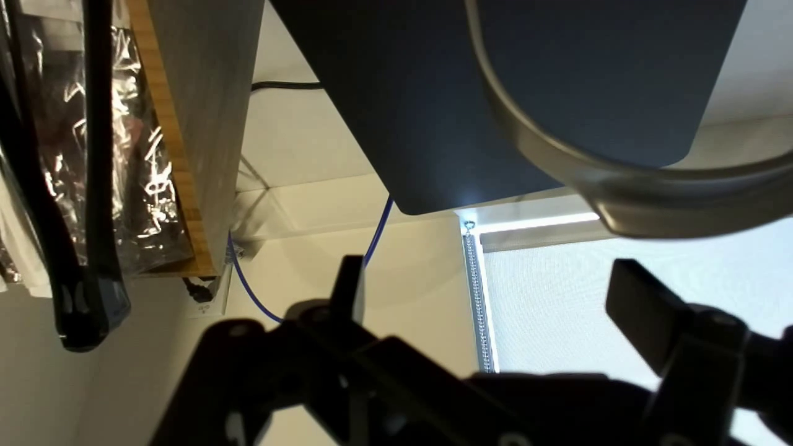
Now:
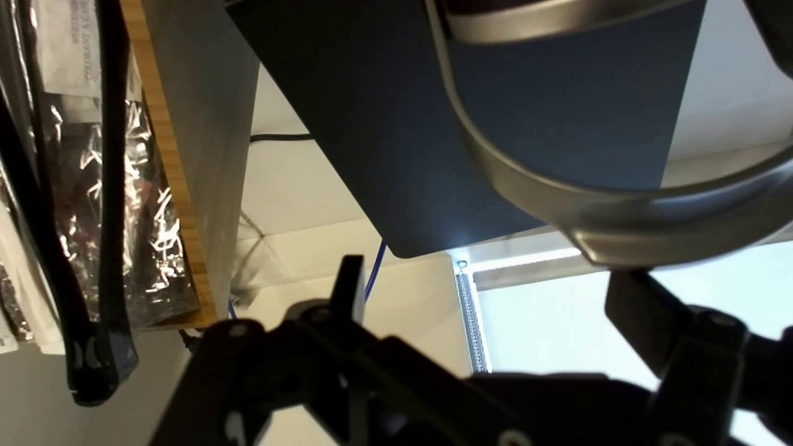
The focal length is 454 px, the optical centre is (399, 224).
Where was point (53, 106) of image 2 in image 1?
[34, 31]
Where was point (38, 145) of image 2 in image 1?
[18, 73]
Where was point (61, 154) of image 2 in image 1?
[44, 85]
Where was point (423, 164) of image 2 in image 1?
[436, 115]
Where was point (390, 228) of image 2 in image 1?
[398, 184]
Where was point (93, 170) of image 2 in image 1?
[78, 104]
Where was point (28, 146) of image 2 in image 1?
[7, 73]
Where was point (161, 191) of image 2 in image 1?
[152, 129]
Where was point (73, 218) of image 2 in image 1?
[59, 156]
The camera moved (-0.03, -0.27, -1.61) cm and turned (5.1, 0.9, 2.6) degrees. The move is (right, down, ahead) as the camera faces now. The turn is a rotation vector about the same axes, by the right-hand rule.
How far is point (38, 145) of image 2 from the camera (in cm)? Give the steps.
Match in image 1: (18, 73)
Lens distortion: small
With the camera's turn undone = (18, 73) rotated by (-5.1, -0.9, -2.6) degrees = (9, 132)
Parallax in x = 9 - 38 = -29 px
Pixels from centre = 9 - 399 = -390 px
Depth = (focal length * move right - pixels from centre * move ahead) / parallax = (454 * (-0.03) - (-390) * (-1.61)) / (-29) = (-13.62 - 627.9) / (-29) = -641.52 / (-29) = 22.1 cm
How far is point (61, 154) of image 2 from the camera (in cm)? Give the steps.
Match in image 1: (44, 85)
Lens distortion: small
With the camera's turn undone = (44, 85) rotated by (-5.1, -0.9, -2.6) degrees = (35, 143)
Parallax in x = 35 - 61 = -26 px
Pixels from centre = 35 - 399 = -364 px
Depth = (focal length * move right - pixels from centre * move ahead) / parallax = (454 * (-0.03) - (-364) * (-1.61)) / (-26) = (-13.62 - 586.04) / (-26) = -599.66 / (-26) = 23.1 cm
